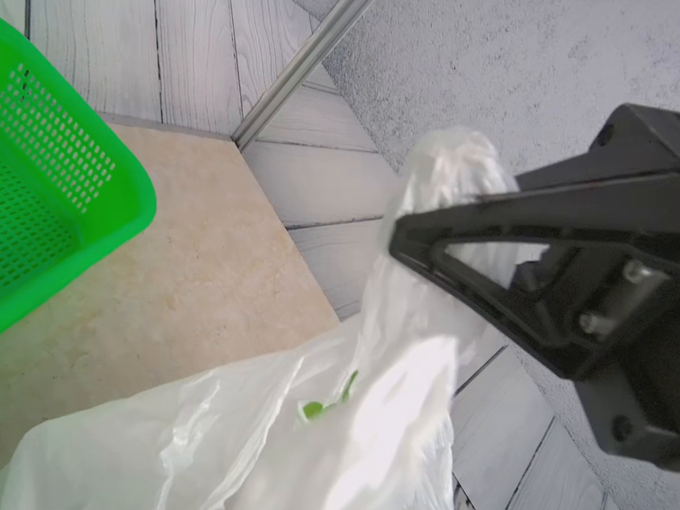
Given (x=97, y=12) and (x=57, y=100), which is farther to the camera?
(x=97, y=12)

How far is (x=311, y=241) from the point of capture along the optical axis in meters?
0.809

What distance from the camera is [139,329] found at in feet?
1.363

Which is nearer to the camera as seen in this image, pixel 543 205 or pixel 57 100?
pixel 543 205

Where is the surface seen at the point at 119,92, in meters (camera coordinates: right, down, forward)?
(-0.325, -0.224, 0.588)

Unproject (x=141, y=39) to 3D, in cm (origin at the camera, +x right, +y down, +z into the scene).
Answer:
(-27.5, -27.7, 55.9)

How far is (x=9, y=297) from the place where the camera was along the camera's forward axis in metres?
0.245

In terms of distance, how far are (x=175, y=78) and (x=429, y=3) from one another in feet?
1.396

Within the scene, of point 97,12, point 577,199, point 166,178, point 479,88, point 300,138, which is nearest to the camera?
point 577,199

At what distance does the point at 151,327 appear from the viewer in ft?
1.408

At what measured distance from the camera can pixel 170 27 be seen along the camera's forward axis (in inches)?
22.89

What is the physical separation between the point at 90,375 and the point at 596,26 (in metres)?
0.763

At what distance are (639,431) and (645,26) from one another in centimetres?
68.4

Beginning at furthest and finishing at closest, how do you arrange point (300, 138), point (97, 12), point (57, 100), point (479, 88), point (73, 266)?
point (300, 138) > point (479, 88) > point (97, 12) > point (57, 100) > point (73, 266)

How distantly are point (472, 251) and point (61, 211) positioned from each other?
1.433ft

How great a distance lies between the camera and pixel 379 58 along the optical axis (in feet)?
2.615

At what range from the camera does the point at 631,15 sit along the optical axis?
661 mm

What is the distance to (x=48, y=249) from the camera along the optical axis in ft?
1.248

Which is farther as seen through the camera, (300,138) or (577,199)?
(300,138)

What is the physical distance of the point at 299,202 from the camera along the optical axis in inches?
32.26

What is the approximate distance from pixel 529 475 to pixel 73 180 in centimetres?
80.8

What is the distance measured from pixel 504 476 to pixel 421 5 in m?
0.744

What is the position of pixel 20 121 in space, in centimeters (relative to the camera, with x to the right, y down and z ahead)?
(-32.7, -12.9, 38.8)
